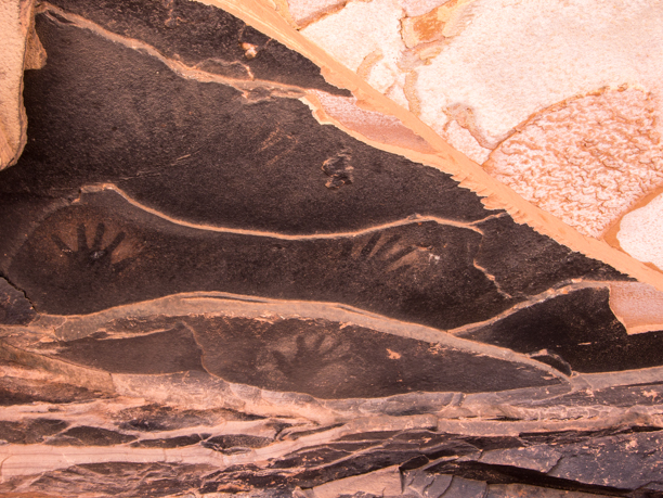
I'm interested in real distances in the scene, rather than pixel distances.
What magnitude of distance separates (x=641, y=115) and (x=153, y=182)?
0.90 metres

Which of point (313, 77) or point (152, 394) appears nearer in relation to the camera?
point (313, 77)

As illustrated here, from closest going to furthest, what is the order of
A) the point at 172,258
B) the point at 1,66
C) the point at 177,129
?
the point at 1,66 < the point at 177,129 < the point at 172,258

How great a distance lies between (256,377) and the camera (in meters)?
1.59

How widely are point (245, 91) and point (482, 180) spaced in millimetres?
495

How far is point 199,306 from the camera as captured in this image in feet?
4.45

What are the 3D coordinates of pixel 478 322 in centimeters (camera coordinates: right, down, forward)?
(35, 18, 147)

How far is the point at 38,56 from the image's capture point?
0.92 m

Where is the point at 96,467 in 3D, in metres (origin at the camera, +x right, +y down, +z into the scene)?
(-0.70, 0.65, 1.74)

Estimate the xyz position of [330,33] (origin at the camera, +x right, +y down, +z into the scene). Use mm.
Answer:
(-3, -363, 1037)

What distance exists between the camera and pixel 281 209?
1.21 m

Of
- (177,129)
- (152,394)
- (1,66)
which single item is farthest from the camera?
(152,394)

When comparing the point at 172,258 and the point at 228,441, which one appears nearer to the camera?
the point at 172,258

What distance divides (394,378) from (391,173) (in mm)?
643

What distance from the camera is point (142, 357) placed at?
1458 millimetres

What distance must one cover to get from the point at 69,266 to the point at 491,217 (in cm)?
89

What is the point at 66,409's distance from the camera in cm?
155

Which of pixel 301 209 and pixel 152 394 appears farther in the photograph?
pixel 152 394

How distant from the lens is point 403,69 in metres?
1.08

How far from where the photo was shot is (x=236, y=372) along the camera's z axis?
1.57 m

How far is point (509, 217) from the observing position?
4.16ft

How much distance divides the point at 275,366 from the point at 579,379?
798 millimetres

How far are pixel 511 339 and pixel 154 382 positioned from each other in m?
0.92
